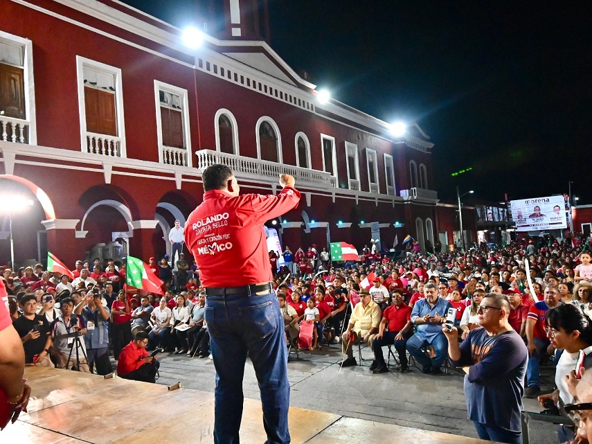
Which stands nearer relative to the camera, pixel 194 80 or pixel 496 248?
pixel 194 80

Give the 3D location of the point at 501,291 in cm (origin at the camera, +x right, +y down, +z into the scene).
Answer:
(334, 112, 703)

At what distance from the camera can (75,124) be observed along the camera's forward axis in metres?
11.5

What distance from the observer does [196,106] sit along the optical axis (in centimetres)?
1521

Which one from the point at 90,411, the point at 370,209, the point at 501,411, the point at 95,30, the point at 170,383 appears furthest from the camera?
the point at 370,209

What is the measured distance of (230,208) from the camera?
2.50m

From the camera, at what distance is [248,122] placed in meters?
17.4

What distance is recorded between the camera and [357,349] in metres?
8.69

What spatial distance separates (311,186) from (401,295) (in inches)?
505

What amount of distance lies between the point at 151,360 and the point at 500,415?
5.01 m

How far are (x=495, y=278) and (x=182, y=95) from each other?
11590 mm

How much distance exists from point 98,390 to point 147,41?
12.3 meters

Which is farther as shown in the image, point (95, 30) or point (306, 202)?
point (306, 202)

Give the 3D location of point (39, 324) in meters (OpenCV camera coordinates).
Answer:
(-3.64, 1.46, 6.20)

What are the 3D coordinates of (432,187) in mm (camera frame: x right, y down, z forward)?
(10184, -2588, 32364)

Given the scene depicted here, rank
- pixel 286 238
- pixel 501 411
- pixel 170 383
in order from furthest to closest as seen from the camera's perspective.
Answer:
pixel 286 238, pixel 170 383, pixel 501 411

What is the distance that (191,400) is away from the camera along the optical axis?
349 cm

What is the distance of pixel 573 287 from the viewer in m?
6.84

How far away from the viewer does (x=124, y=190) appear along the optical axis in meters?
12.6

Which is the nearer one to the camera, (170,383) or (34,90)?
(170,383)

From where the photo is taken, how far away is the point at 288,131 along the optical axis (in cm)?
1964

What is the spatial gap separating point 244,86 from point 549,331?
1608 cm

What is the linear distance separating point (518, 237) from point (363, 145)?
30.3 m
